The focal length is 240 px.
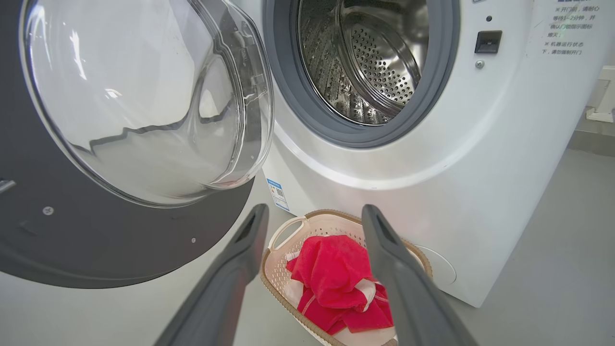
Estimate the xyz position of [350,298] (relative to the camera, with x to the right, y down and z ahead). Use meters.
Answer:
(0.077, 0.212, 0.393)

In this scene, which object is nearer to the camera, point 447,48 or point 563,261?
point 447,48

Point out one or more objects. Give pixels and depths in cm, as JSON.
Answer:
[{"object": "basket", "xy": [281, 269], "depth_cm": 50.5}, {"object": "clothes", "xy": [336, 274], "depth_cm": 39.0}]

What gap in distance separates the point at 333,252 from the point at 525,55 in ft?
1.151

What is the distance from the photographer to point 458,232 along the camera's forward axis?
1.209 ft

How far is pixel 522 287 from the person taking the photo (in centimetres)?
46.7

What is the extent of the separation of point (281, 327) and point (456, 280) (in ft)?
1.178

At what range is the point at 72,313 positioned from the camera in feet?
2.015

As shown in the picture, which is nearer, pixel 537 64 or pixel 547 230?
pixel 537 64

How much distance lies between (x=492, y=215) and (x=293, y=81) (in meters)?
0.415

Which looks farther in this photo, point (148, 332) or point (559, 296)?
point (148, 332)

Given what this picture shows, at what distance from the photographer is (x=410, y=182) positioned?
38.3 cm

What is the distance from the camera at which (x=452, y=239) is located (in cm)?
38.3

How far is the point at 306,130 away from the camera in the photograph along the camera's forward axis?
51.2 cm

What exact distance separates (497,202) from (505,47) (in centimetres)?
18.9

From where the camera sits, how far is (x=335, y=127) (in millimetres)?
469

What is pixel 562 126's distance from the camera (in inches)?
8.71

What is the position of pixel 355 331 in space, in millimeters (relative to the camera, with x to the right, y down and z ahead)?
(88, 281, 411)
